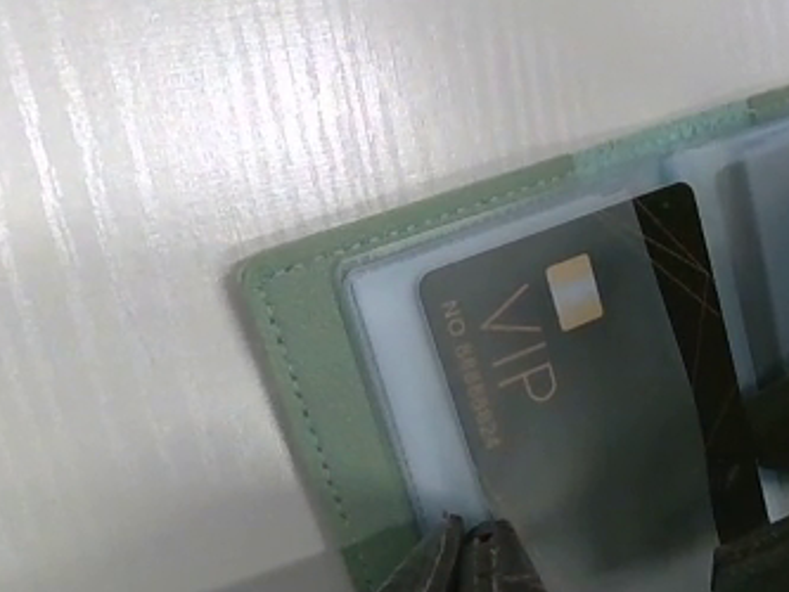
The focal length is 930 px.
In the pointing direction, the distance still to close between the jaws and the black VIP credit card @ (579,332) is 3.1 cm.
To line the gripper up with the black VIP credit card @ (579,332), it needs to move 2.0 cm to the right.
